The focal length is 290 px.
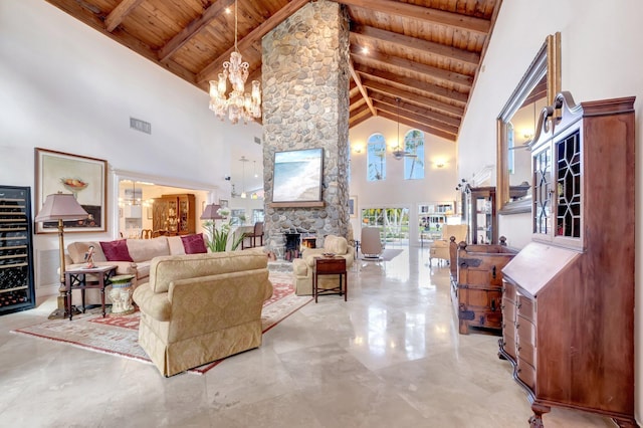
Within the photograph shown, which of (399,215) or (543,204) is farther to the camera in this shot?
(399,215)

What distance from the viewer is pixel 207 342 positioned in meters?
2.41

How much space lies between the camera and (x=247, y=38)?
672cm

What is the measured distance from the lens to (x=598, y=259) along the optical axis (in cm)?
154

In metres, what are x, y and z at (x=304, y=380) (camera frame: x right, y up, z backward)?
(-0.13, -1.26, -2.17)

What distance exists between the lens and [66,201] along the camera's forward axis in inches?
142

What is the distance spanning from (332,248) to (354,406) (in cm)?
316

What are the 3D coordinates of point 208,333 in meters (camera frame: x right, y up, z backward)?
(-0.95, -1.00, -2.41)

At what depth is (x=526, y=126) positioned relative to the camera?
3.13 metres

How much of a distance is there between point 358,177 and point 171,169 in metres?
7.74

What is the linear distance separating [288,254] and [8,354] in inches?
186

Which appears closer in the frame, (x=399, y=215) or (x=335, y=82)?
(x=335, y=82)

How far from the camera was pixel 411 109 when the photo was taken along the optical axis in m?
9.84

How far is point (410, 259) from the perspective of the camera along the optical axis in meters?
8.28

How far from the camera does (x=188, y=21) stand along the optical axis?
5.95m

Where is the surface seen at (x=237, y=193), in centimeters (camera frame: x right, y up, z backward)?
(-328, 80, -1120)

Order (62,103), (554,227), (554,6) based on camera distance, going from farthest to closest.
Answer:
(62,103) → (554,6) → (554,227)

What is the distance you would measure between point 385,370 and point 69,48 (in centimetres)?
688

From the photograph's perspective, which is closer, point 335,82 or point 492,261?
point 492,261

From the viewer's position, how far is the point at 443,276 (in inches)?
233

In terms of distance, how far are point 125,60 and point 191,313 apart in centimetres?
610

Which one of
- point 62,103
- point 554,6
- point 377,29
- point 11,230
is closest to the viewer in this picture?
point 554,6

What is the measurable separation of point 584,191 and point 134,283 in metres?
4.97
